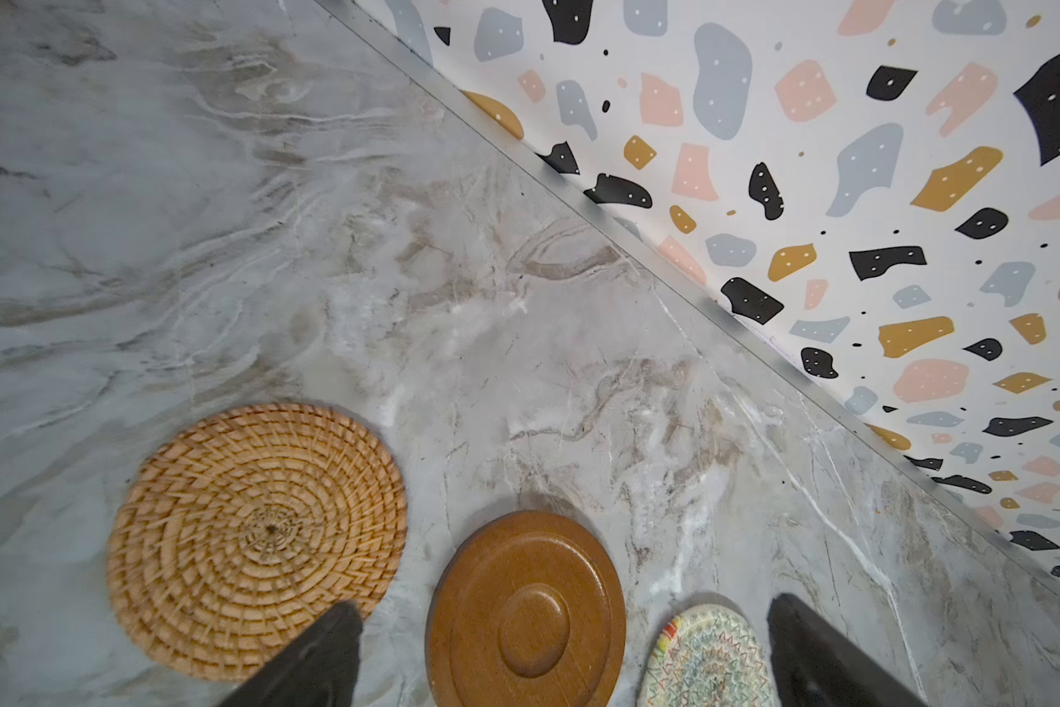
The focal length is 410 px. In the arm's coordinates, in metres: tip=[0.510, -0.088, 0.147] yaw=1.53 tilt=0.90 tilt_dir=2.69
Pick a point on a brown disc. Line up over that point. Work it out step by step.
Brown disc: pixel (528, 627)
Going straight down, the gripper lands at: (440, 586)
Error right in the image ≈ 0.048 m
Error up in the image ≈ -0.020 m
Image right, in the arm's axes = (cos(yaw), sin(yaw)) = (cos(1.53), sin(1.53)) = (0.041, 0.999)
Image up, in the arm's axes = (-sin(yaw), cos(yaw)) = (-0.999, 0.041)
Move = error right × image right + error up × image up = 0.048 × (0.041, 0.999) + (-0.020) × (-0.999, 0.041) = (0.022, 0.047) m
New position = tip + move = (0.510, -0.088) + (0.022, 0.047) = (0.532, -0.041) m
Distance to move = √(0.022² + 0.047²) = 0.052 m
Lined up before moving (within 0.02 m)? 0.052 ≥ 0.02, so no
